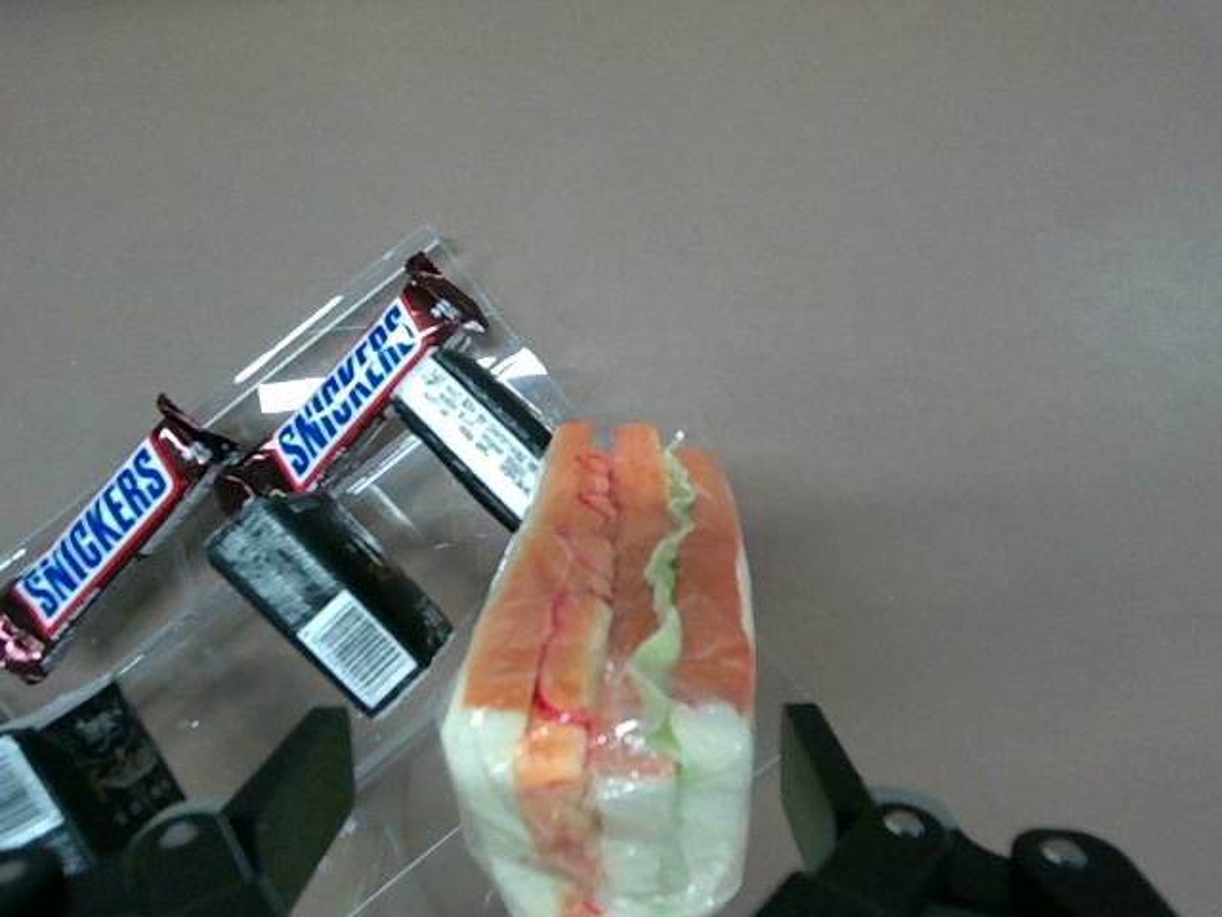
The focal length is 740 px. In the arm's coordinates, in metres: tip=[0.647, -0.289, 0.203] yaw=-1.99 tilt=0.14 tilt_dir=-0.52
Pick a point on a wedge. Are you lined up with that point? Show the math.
Wedge: at (558, 751)
Where the gripper would land: (573, 712)
Error right in the picture ≈ -0.001 m
Error up in the picture ≈ 0.006 m, after correcting for the viewing angle (in raw pixels, the point is below the landing spot)
Picture right, in the arm's axes = (cos(yaw), sin(yaw)) = (cos(-1.99), sin(-1.99)) = (-0.407, -0.913)
Picture up, in the arm's axes = (-sin(yaw), cos(yaw)) = (0.913, -0.407)
Move = error right × picture right + error up × picture up = -0.001 × (-0.407, -0.913) + 0.006 × (0.913, -0.407) = (0.006, -0.002) m
Goal = tip + move = (0.647, -0.289) + (0.006, -0.002) = (0.653, -0.291) m
Distance to move = √(0.006² + (-0.002)²) = 0.006 m
Lined up (within 0.02 m)? 0.006 < 0.02, so yes
